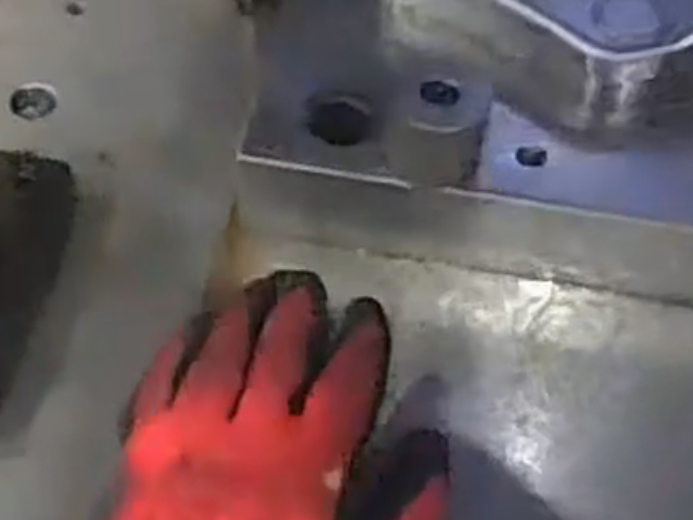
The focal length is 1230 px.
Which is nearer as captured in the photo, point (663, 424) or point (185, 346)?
point (185, 346)

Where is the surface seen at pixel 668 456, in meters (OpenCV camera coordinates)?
(0.134, 0.082, 0.514)

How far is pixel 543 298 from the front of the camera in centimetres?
51.9

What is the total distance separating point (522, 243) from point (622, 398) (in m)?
0.077

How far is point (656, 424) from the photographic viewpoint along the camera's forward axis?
20.33 inches

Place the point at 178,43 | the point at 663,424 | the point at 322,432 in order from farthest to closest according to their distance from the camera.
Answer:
the point at 178,43
the point at 663,424
the point at 322,432

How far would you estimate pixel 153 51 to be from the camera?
0.597 m

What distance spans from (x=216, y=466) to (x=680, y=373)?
214 millimetres

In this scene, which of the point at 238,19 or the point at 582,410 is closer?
the point at 582,410

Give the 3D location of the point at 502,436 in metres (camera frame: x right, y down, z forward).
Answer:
(0.065, 0.074, 0.518)

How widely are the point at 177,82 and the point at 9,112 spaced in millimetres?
80

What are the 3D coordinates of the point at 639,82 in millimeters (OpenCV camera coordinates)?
(124, -75, 522)

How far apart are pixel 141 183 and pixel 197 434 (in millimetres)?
160

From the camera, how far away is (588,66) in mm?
512

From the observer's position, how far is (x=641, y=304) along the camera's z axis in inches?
20.33

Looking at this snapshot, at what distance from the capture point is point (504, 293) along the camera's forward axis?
521mm

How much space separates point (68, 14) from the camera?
60.2 cm

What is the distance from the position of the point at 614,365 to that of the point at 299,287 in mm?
142

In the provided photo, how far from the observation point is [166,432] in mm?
421

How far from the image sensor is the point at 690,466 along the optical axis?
1.678ft

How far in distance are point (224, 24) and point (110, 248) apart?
0.481 ft

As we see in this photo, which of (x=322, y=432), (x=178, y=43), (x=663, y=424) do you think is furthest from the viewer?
(x=178, y=43)

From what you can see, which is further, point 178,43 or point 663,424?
point 178,43
